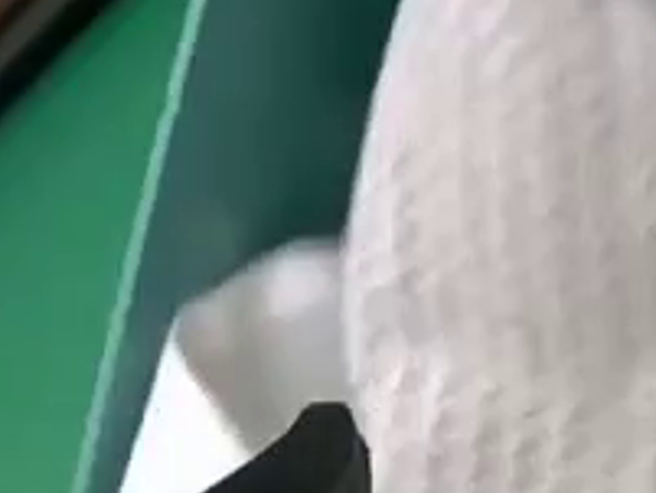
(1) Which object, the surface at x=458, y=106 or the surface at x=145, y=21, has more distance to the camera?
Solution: It's the surface at x=145, y=21.
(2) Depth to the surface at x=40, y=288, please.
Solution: Around 34.4 cm.
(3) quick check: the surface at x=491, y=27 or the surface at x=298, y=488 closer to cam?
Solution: It looks like the surface at x=298, y=488 is nearer.
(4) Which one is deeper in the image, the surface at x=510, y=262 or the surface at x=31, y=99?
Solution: Probably the surface at x=31, y=99.
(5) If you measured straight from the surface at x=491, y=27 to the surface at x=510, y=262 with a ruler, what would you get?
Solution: About 3.5 cm apart.
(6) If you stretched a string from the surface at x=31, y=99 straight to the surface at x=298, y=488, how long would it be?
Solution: Estimated: 28.4 cm.
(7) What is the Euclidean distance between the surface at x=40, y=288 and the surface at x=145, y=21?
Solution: Somewhere around 8.9 cm.
